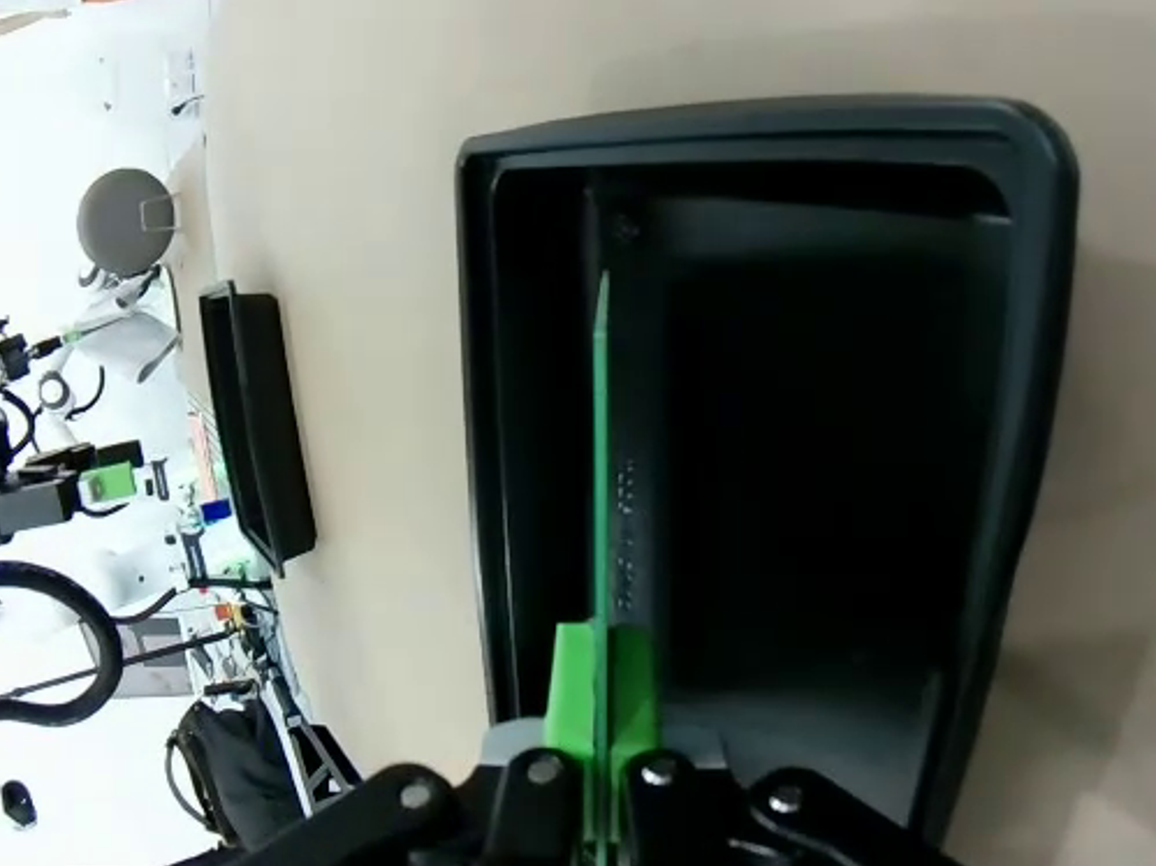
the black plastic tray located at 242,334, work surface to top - 3.4cm
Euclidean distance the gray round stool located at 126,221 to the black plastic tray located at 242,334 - 150.5cm
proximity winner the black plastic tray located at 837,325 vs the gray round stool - the black plastic tray
